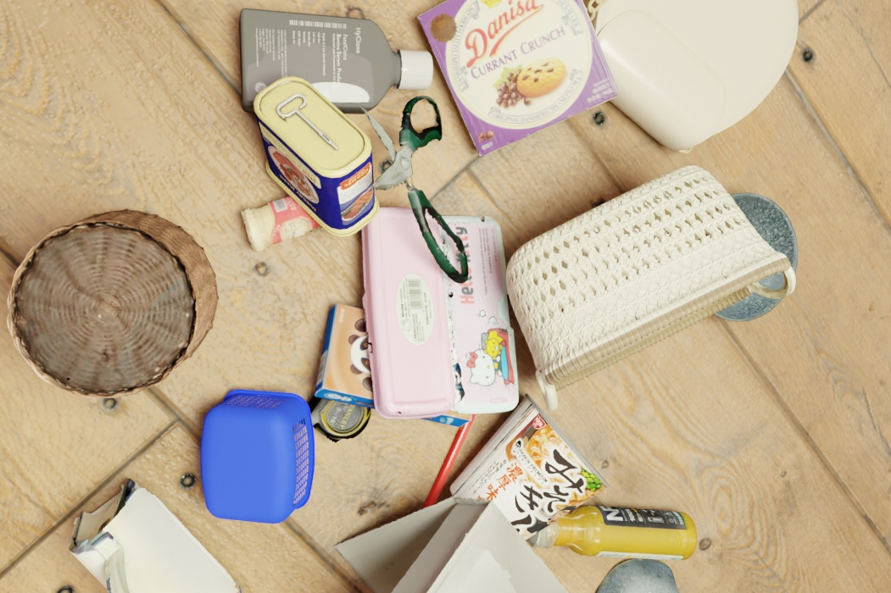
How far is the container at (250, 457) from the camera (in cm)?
71.0
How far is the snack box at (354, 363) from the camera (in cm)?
75.3
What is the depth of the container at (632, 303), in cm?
72.5
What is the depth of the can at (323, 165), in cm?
67.0
